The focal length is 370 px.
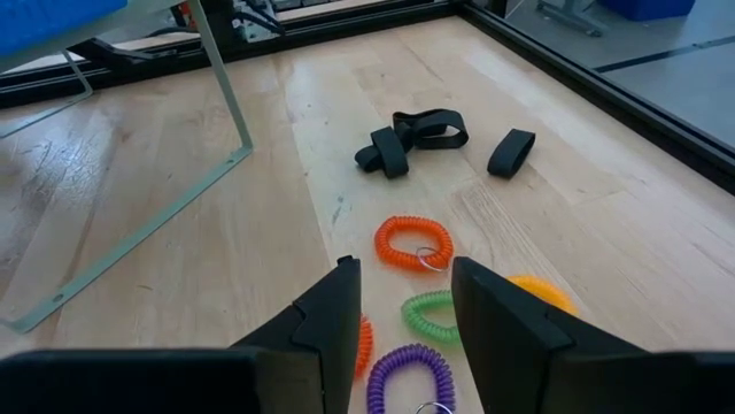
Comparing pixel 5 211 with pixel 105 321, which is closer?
pixel 105 321

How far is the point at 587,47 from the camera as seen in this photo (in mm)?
2367

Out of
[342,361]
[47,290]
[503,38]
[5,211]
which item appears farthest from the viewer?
[503,38]

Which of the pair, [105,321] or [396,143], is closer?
[105,321]

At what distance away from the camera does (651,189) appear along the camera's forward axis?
0.28 metres

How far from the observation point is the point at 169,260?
0.912ft

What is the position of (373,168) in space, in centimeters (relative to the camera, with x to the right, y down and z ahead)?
(0.4, -3.7, 33.0)

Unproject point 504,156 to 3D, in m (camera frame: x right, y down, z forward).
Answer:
(0.114, -0.044, 0.310)

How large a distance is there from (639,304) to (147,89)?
1.922 feet

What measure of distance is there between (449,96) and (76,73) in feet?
1.61

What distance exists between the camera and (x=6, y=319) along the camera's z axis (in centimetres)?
25.2

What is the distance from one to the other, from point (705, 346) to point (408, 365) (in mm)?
162

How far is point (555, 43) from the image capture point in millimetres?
2451

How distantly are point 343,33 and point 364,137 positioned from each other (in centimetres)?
27.5

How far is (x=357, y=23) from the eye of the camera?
560mm

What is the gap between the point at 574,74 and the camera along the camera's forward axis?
394mm

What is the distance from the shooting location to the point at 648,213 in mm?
268

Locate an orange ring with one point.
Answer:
[414,243]
